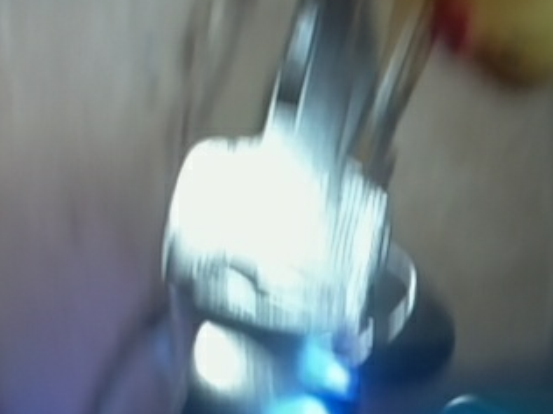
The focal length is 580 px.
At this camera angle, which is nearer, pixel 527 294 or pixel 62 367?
pixel 62 367

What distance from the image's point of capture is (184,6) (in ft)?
0.229

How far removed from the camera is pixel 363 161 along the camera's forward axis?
0.259ft

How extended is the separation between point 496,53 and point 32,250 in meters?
0.065

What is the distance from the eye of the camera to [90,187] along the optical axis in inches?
2.64

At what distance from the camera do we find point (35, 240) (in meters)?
0.065

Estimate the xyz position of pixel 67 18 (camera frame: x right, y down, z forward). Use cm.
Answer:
(-2.4, -2.2, 6.5)

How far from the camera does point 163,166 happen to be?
0.231 feet

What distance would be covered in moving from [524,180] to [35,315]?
7.0 centimetres

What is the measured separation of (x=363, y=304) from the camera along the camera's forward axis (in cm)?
7.8

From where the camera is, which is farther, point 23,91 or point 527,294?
point 527,294

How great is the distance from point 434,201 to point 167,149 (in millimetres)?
39

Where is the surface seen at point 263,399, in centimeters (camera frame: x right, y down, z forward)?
(-0.1, 2.4, 7.3)

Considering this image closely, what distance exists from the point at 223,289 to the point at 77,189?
0.022 metres

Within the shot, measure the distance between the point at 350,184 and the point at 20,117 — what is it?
0.042 metres

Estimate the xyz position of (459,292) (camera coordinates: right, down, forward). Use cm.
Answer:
(2.6, 1.2, 8.6)

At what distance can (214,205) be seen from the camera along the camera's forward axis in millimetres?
72

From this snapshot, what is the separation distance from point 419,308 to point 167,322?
0.036m

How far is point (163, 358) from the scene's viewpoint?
2.81 inches

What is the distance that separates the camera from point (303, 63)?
0.075m
